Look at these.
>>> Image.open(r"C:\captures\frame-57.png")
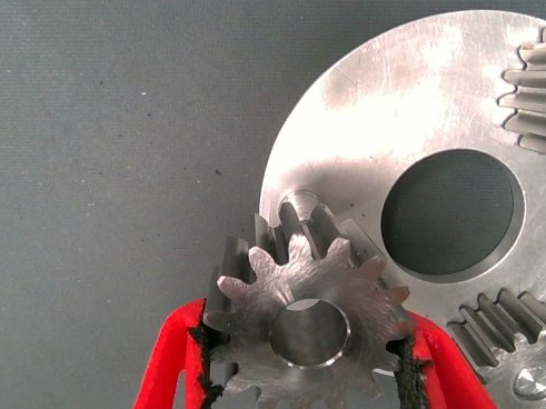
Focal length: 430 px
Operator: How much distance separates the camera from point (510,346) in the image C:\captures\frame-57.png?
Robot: approximately 138 millimetres
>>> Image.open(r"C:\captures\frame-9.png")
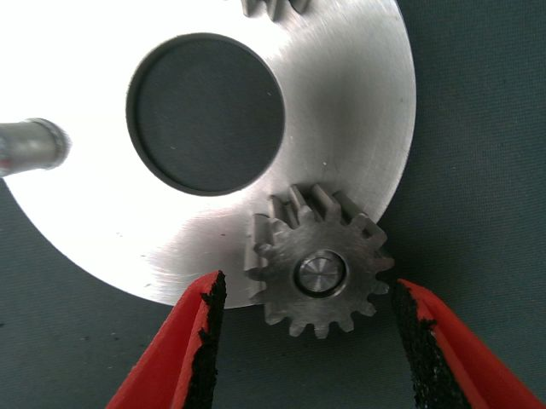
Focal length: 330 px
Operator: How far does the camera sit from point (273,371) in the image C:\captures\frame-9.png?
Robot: approximately 143 millimetres
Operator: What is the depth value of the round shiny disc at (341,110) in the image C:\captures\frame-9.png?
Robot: approximately 105 millimetres
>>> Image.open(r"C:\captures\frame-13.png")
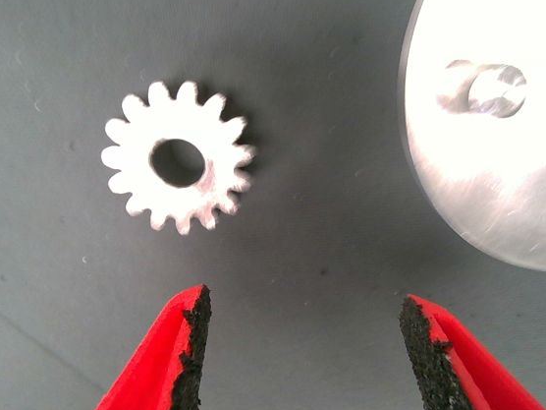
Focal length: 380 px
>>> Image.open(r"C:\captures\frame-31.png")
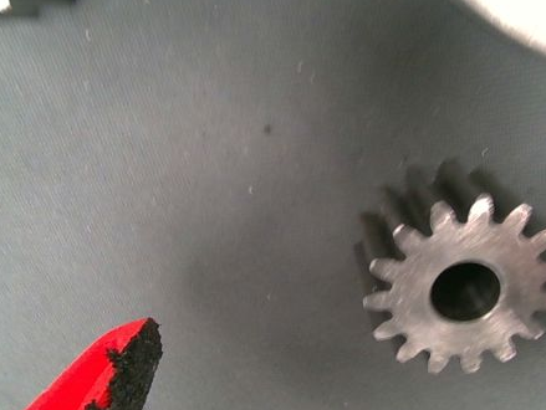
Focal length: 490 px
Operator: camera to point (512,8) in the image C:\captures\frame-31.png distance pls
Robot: approximately 90 millimetres
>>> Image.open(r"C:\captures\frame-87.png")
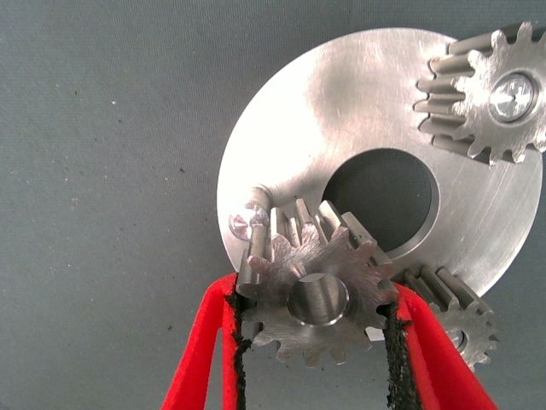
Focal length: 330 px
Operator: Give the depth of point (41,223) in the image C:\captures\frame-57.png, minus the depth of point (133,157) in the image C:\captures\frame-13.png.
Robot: 44 millimetres
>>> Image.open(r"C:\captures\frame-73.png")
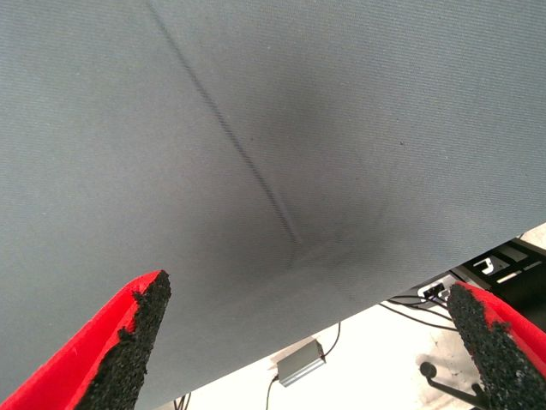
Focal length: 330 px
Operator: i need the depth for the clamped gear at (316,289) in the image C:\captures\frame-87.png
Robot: approximately 92 millimetres
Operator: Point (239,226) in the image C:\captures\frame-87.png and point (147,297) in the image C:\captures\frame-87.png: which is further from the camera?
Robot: point (147,297) in the image C:\captures\frame-87.png
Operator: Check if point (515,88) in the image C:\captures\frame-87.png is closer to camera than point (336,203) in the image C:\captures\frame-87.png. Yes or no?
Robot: yes
